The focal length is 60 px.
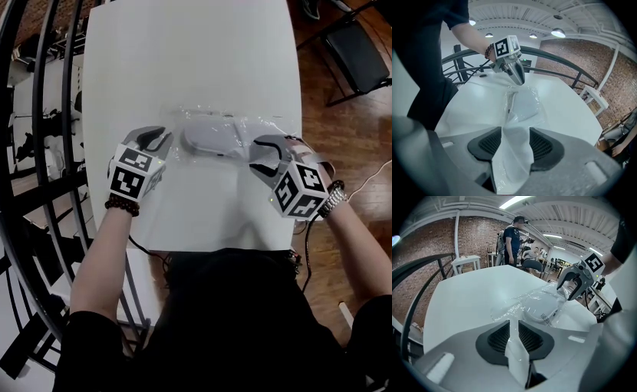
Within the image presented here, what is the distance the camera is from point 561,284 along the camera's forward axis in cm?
18.5

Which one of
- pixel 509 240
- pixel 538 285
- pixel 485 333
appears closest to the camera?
pixel 485 333

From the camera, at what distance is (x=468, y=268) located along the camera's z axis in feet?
5.954

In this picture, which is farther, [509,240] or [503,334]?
[509,240]

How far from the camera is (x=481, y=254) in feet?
6.831

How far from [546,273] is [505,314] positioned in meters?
2.795

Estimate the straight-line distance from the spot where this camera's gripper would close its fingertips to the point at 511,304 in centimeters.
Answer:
7.3

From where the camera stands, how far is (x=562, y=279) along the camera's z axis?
18.4cm

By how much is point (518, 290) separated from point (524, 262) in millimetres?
1109

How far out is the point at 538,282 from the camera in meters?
0.321

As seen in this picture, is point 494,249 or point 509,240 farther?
point 494,249

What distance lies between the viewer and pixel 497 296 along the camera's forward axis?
19.9 cm

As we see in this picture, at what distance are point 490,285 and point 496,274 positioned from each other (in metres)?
0.121

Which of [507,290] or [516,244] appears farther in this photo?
[516,244]

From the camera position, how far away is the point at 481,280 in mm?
266

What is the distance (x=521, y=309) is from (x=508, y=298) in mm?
56

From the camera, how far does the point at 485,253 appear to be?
2.158 m

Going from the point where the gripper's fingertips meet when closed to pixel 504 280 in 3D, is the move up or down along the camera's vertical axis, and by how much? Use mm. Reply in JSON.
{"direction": "up", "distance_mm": 114}

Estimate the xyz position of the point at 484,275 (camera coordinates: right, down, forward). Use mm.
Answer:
(-180, -106, 319)

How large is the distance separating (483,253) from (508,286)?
2858 mm

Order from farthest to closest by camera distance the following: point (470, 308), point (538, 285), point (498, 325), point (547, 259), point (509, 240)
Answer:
1. point (547, 259)
2. point (509, 240)
3. point (538, 285)
4. point (470, 308)
5. point (498, 325)

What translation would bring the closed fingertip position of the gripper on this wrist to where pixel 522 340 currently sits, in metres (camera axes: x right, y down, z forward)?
(0.006, 0.031, -0.026)

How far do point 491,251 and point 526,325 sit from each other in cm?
305.8

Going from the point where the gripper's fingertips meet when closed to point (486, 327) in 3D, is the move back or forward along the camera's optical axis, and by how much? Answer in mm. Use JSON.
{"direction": "back", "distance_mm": 38}

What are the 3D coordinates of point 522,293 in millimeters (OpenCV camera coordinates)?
(31, 1, 229)

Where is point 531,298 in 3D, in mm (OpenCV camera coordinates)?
(61, 22, 203)

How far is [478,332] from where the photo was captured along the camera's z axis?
0.059 metres
